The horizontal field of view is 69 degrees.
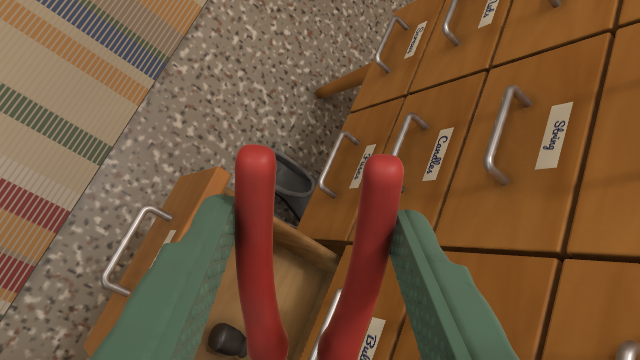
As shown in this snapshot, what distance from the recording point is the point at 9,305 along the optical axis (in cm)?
73.8

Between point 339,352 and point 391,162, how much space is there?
0.087 metres

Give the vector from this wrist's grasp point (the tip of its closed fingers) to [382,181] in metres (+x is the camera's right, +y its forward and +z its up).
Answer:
(0.021, -0.023, 0.015)

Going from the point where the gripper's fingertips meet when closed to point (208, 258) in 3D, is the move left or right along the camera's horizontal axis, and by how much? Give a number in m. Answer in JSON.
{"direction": "left", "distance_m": 0.027}

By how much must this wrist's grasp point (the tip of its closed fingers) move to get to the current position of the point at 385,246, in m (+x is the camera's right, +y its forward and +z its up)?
(0.024, -0.008, -0.007)

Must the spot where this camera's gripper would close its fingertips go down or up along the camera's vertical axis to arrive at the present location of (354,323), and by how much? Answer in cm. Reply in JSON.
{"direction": "down", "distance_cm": 3.9}

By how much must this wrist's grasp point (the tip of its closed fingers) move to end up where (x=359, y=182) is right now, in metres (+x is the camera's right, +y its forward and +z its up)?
(0.055, 0.459, 0.012)

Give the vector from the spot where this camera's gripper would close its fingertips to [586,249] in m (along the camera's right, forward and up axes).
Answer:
(0.196, 0.174, -0.035)

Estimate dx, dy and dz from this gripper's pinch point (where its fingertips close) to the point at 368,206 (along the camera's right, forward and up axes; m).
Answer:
(0.018, -0.017, 0.007)

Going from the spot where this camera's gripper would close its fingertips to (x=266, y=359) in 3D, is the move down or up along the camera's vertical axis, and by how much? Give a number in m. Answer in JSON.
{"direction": "down", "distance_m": 0.057}

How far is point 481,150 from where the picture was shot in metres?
0.481

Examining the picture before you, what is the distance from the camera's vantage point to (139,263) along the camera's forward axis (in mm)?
528

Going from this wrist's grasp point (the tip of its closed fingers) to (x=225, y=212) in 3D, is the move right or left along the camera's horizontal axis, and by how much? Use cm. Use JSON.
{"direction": "left", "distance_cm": 2.8}

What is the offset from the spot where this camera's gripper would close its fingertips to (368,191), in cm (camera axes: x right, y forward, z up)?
(1.7, -2.0, 1.2)

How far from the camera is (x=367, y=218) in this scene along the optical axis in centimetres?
15.3

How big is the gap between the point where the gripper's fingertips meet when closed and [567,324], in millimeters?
248

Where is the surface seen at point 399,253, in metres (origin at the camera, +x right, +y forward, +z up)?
(0.026, 0.151, -0.024)

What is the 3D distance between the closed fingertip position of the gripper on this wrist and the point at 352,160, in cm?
51.0

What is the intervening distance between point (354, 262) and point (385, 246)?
0.014 m
